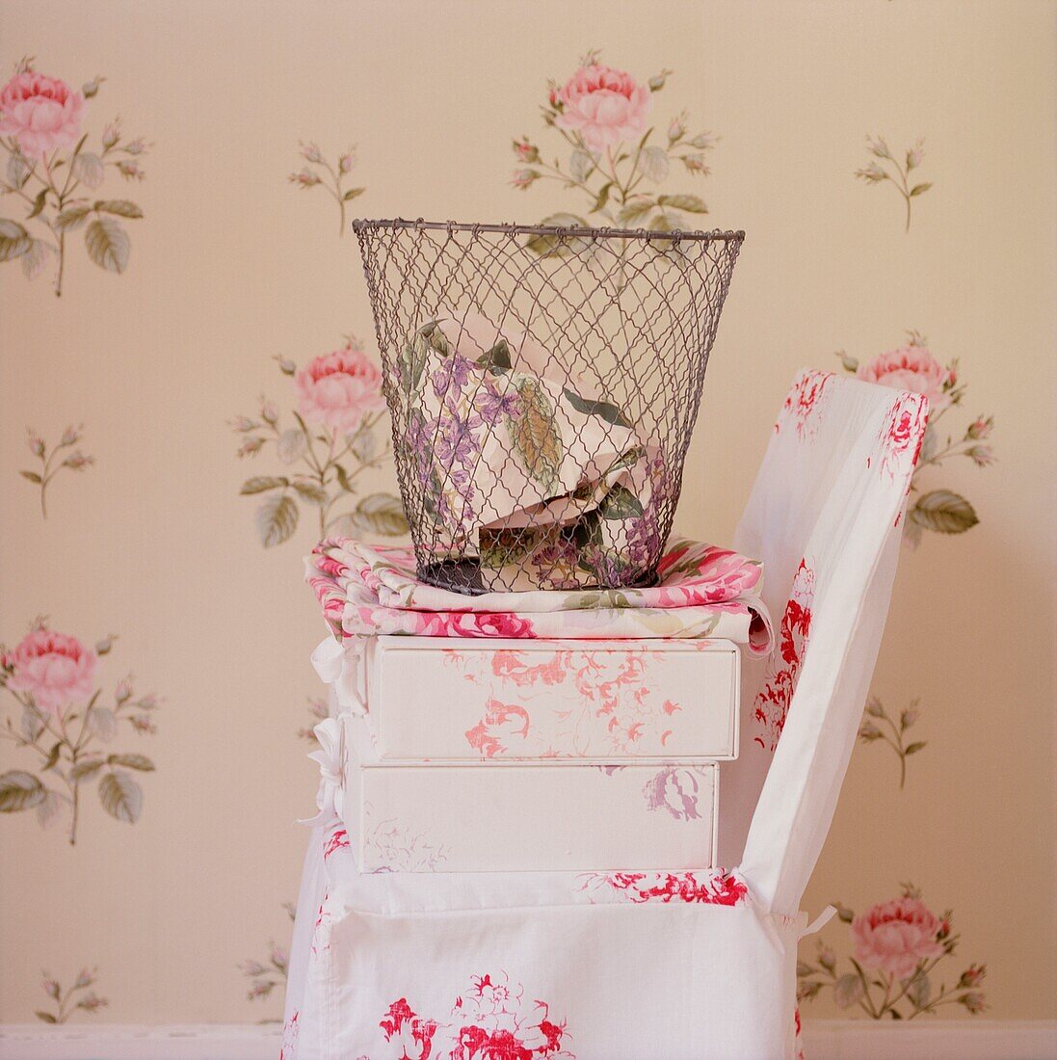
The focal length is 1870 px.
Operator: For this image, determine the depth of the wire mesh wastepaper basket.
Robot: 1.56 m
Operator: How far is it from the chair back at (817,612) over to the wire mesh wastepaper basket at (541,391)?
Robot: 0.29 m
Operator: what depth is the woven wire basket rim at
Robot: 1.49 m
